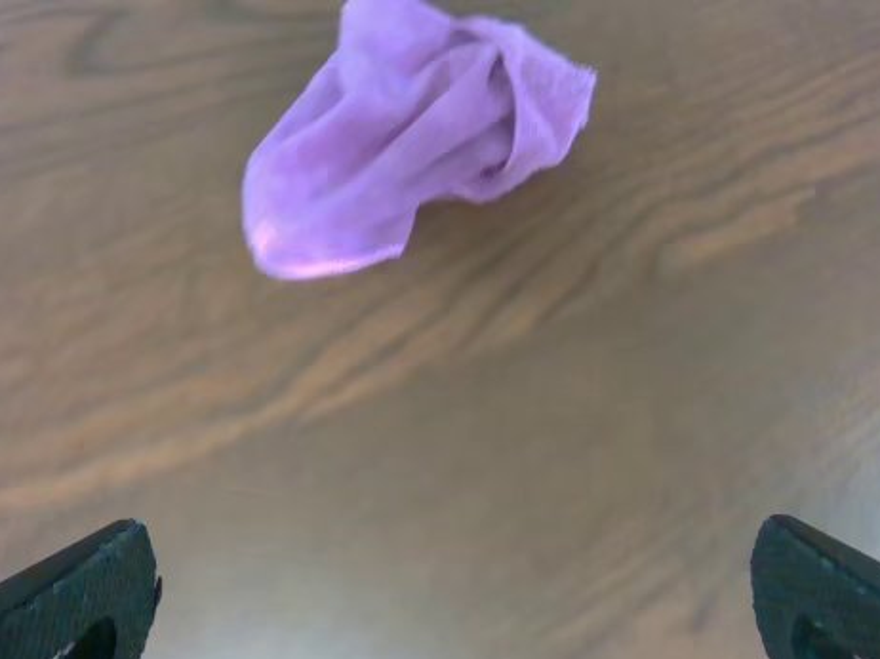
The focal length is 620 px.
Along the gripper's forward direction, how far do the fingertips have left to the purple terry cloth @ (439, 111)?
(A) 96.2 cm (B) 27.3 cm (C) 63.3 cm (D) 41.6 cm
(B) 27.3 cm

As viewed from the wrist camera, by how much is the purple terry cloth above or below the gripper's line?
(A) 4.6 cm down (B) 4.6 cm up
(B) 4.6 cm up

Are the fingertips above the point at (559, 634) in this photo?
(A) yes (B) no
(A) yes

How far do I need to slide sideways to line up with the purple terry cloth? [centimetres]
0.5 cm left

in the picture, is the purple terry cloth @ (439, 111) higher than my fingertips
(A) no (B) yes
(B) yes

